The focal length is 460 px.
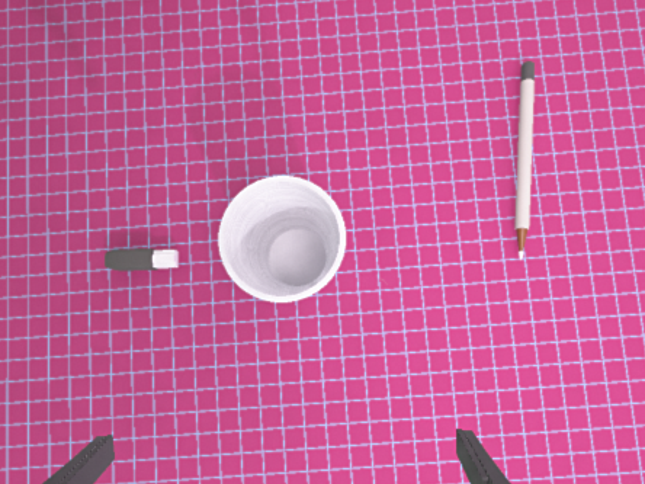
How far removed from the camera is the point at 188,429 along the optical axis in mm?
312

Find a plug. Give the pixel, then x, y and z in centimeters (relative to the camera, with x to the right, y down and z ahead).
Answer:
(140, 259), at (-12.5, 1.2, 31.7)

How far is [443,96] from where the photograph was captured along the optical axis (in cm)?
34.1

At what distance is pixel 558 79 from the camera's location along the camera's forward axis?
34.0 cm

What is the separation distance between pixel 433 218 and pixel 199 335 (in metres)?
0.185

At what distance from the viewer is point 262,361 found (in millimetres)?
317

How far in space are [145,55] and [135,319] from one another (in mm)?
197

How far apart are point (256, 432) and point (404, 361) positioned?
113 mm

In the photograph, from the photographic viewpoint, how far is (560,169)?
0.330m

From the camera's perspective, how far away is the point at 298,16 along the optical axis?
355mm

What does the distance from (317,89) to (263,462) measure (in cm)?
26.8

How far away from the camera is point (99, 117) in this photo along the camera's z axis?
1.146 ft

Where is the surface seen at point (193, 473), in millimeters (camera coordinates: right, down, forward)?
(-88, 158, 308)

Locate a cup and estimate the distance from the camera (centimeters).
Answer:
(282, 239), 32.6 centimeters

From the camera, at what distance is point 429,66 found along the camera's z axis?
34.5 cm

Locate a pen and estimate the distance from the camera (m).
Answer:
(525, 153), 0.323 m

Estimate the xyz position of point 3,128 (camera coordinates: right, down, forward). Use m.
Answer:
(-0.238, -0.084, 0.351)
